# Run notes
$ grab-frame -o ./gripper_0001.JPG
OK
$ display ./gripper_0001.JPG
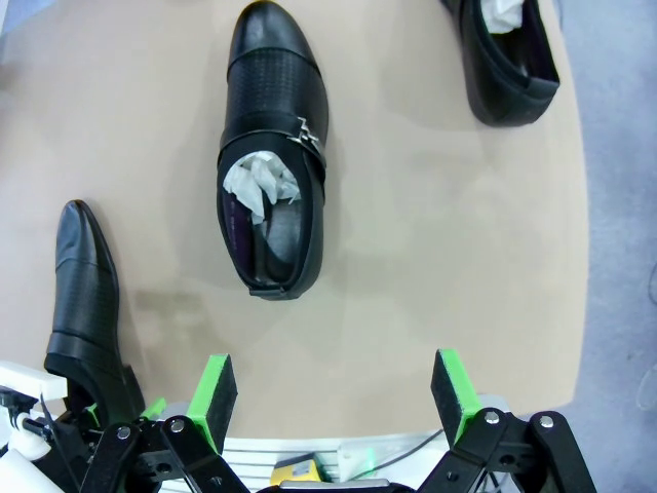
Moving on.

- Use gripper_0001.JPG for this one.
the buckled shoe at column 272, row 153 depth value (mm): 247
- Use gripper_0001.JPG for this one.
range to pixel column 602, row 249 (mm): 1176
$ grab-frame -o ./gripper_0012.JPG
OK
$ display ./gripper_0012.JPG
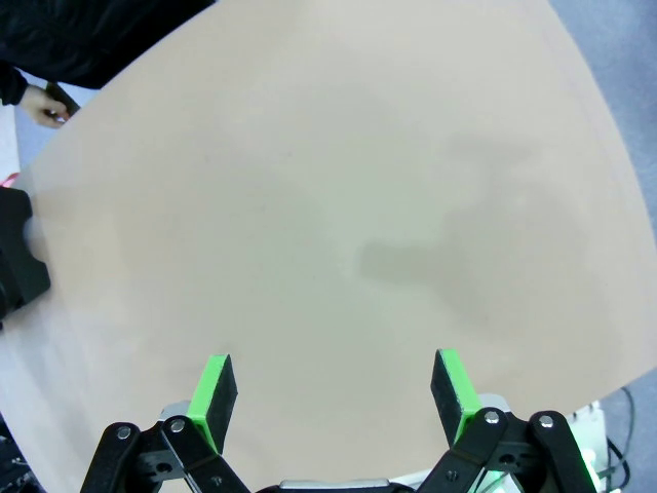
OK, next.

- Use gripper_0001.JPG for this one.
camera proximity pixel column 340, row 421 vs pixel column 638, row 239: pixel column 340, row 421
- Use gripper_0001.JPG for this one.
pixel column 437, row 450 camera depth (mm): 497
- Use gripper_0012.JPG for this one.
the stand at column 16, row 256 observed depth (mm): 400
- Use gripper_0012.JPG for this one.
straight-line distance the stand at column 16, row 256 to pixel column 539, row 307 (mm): 662
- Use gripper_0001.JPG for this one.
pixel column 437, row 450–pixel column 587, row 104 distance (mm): 1336
